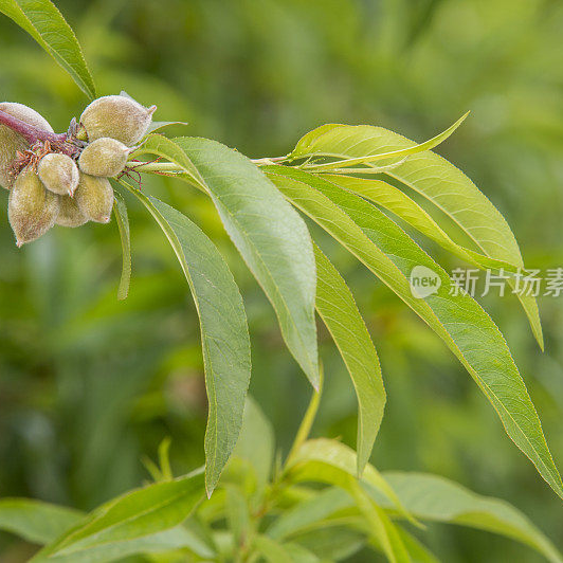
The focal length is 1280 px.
1. Estimate the camera's range to the fuzzy green fruit @ x=4, y=141. I need it in centimetres.
35 cm
2. Find the distance between the cluster of unripe fruit @ x=61, y=171 and the camera. I need it in centimetres.
33 cm
3. At what distance from the camera does pixel x=231, y=381 appear (centimetres)?
32 cm
4. From this vantage point, how far off is the green leaf @ x=431, y=309 (centimetres)?
33 cm
